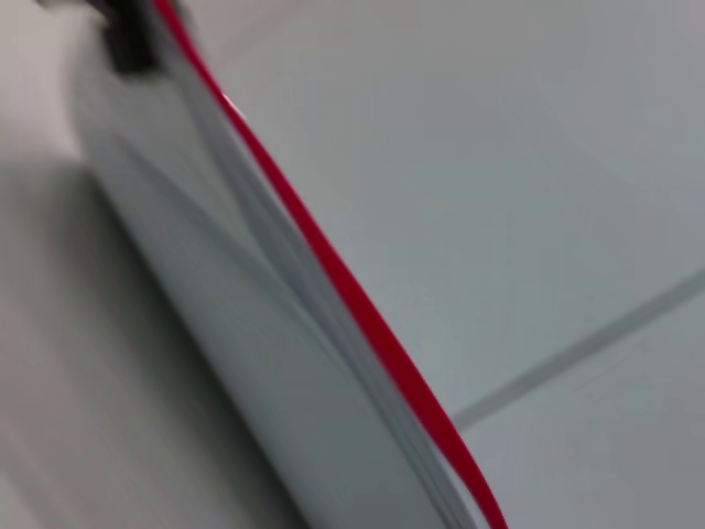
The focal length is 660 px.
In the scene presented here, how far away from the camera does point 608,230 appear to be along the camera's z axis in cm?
33.7

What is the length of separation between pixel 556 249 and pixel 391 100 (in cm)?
13.9

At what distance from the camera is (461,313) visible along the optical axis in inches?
13.22

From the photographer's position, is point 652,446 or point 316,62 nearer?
point 652,446

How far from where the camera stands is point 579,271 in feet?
1.086

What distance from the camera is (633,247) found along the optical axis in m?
0.331

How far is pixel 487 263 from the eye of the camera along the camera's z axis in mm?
343

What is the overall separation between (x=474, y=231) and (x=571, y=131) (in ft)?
0.263

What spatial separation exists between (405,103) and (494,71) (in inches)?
2.16

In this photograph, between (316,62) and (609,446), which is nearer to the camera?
(609,446)

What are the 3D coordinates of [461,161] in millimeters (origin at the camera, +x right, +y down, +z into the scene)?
(57, -59, 377)

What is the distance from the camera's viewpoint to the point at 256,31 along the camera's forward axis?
444mm

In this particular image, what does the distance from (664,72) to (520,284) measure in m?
0.151

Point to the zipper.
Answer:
[331, 266]

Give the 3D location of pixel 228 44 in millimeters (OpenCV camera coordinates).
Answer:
(-87, -146, 443)

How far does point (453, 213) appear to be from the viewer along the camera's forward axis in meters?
0.363

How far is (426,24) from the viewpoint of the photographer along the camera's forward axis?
1.392 feet
